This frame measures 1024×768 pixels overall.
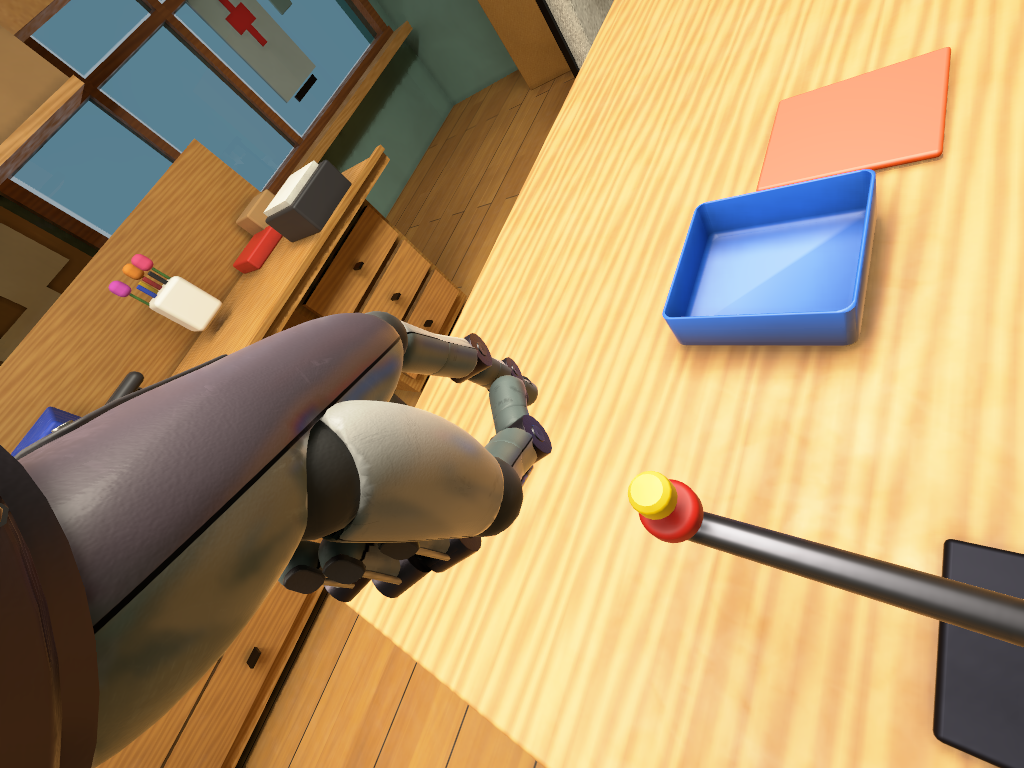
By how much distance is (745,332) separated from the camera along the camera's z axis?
396 millimetres

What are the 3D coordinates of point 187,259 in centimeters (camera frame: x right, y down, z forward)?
(-135.6, -52.0, 185.8)

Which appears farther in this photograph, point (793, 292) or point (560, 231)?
point (560, 231)

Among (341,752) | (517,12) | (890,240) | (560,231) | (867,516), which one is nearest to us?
(867,516)

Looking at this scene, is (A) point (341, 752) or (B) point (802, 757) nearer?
(B) point (802, 757)

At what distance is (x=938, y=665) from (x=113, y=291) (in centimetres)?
215.0

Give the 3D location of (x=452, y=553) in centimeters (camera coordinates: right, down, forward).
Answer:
(-1.8, 5.1, 13.5)

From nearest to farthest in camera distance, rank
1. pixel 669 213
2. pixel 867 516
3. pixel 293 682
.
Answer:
pixel 867 516 → pixel 669 213 → pixel 293 682

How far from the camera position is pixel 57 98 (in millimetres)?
1654

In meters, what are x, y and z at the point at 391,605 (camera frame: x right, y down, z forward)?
(-0.140, 0.256, 0.515)

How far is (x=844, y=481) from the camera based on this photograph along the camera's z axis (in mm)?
322

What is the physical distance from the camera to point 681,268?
451mm

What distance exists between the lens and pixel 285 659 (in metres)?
1.625

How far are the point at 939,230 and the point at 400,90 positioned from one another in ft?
13.689

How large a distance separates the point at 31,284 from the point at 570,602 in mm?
3072

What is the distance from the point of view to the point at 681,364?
0.448 meters

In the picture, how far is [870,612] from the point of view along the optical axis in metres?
0.281

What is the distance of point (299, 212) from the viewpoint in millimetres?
1501

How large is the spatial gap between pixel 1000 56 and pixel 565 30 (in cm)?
201.2

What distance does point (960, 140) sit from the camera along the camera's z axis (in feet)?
1.295

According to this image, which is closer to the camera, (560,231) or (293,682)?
(560,231)

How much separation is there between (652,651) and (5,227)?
10.531ft

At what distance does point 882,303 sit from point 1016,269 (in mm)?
78
